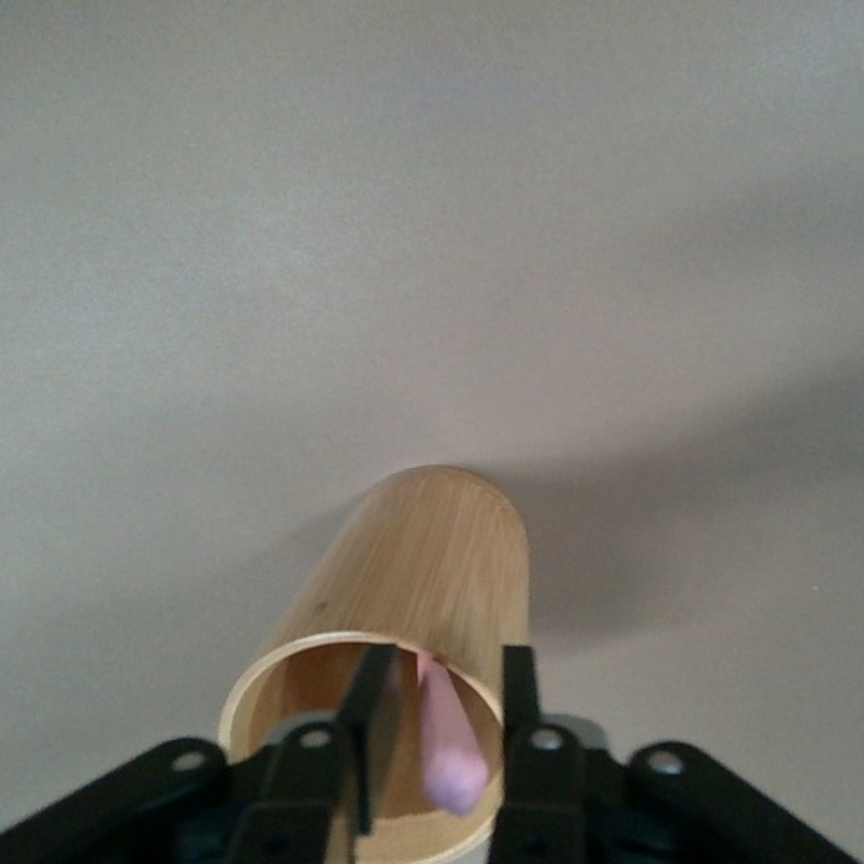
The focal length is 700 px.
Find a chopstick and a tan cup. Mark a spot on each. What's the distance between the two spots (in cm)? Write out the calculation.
Chopstick: at (454, 758), depth ≈ 14.5 cm
Tan cup: at (432, 558), depth ≈ 21.7 cm
Offset across the image ≈ 3.1 cm
Depth offset = 21.7 − 14.5 = 7.2 cm
Straight-line distance = √(offset across the image² + depth offset²) = √(3.1² + 7.2²) = 7.8 cm
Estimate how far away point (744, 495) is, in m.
0.293
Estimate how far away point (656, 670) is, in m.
0.320
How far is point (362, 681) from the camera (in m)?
0.141
